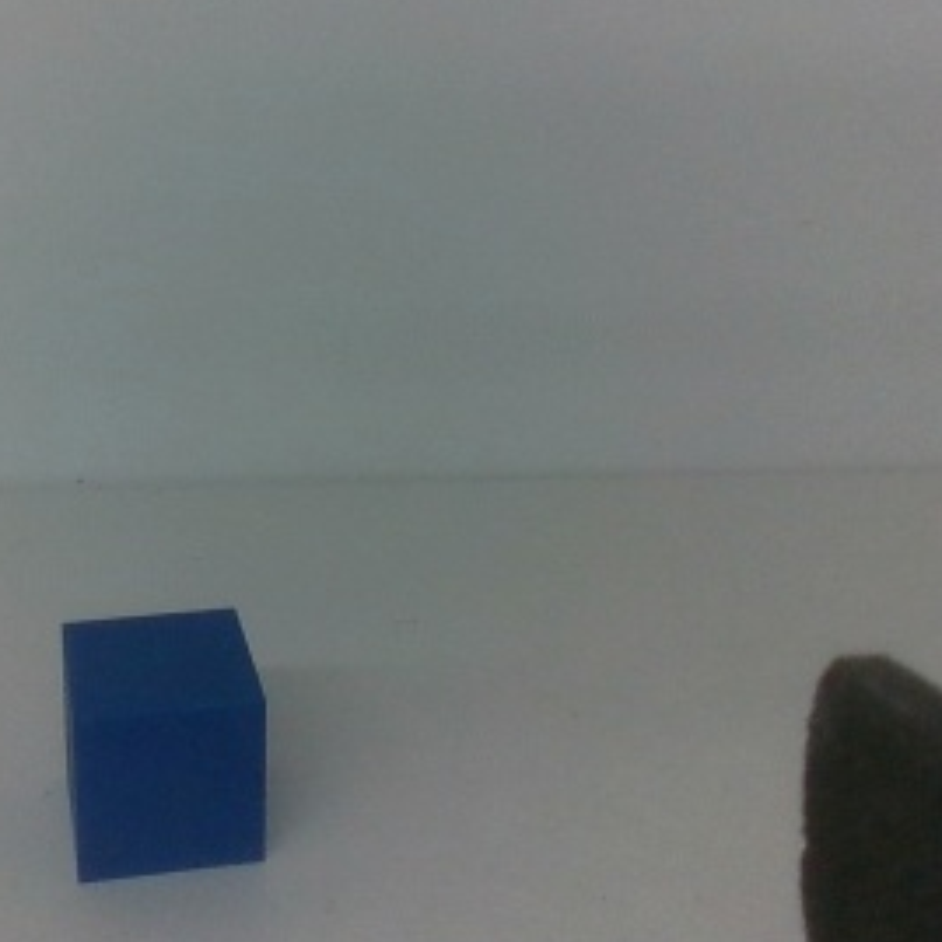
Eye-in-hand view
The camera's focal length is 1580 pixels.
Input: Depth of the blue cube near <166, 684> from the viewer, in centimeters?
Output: 41.6 cm
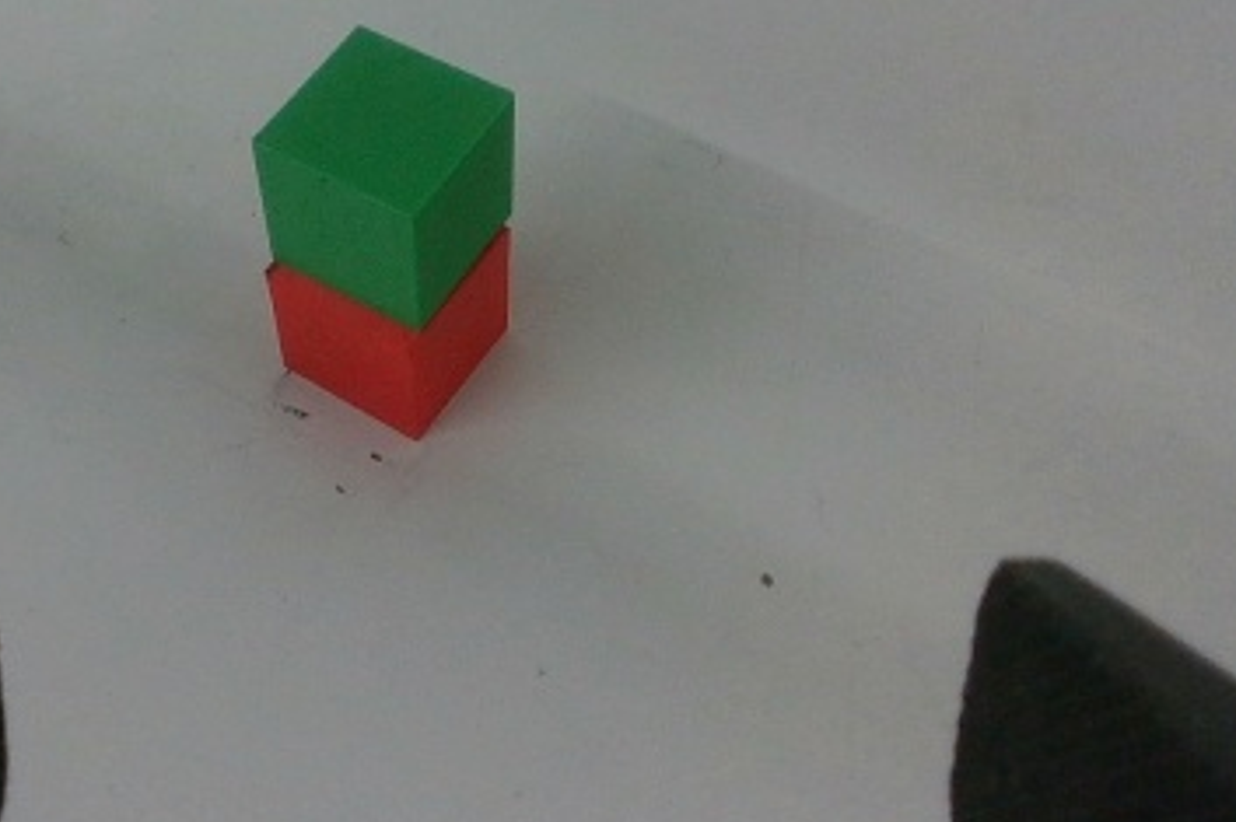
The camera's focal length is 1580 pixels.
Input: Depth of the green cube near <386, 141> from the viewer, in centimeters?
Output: 40.2 cm
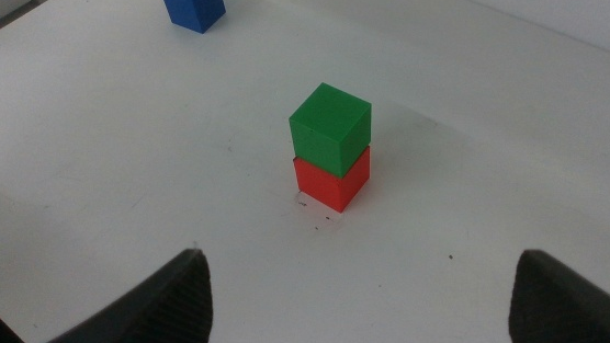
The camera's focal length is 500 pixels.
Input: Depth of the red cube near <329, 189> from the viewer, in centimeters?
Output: 45.1 cm
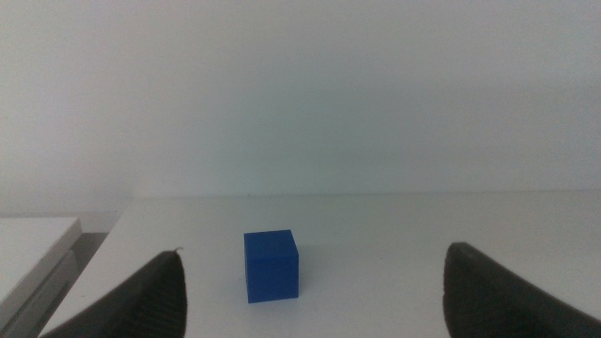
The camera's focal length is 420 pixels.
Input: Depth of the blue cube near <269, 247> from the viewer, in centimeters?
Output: 42.0 cm
